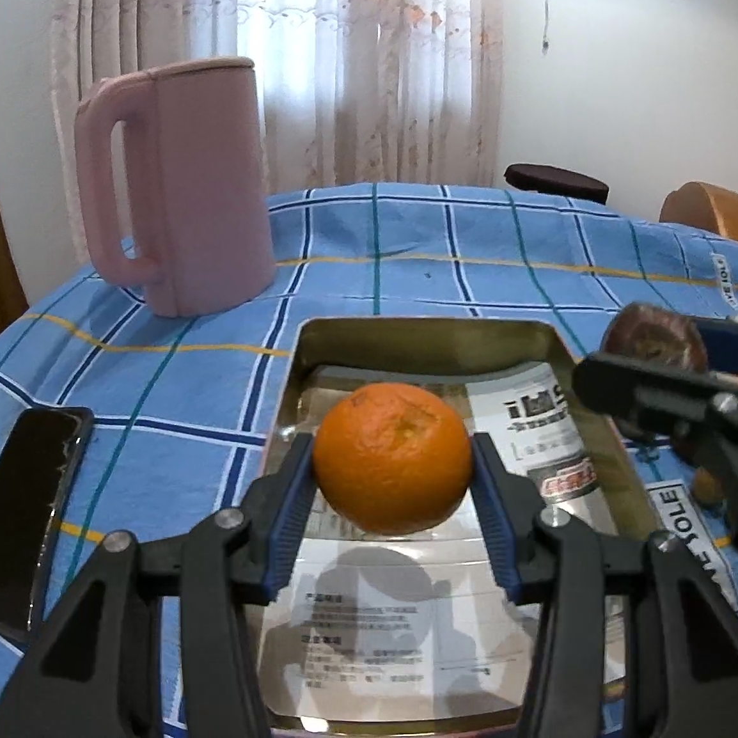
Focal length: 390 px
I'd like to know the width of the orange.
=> The physical width of the orange comes out to 44 mm.
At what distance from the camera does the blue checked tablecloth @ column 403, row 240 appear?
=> Along the camera's viewing axis, the blue checked tablecloth is 399 mm out.
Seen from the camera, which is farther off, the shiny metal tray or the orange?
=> When the shiny metal tray and the orange are compared by camera distance, the farther is the shiny metal tray.
